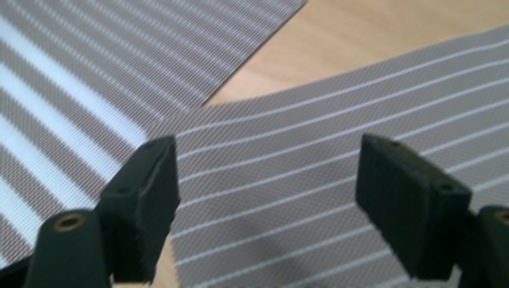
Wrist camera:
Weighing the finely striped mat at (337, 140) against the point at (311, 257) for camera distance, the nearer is the point at (311, 257).
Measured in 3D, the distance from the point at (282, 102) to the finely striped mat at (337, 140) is 0.038 m.
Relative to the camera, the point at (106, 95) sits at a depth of 0.181 m.
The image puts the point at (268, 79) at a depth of 0.188 m.
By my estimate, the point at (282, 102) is 0.182 m from the camera.
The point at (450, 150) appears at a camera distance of 0.169 m.
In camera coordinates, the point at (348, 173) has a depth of 0.164 m.
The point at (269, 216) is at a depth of 0.155 m.
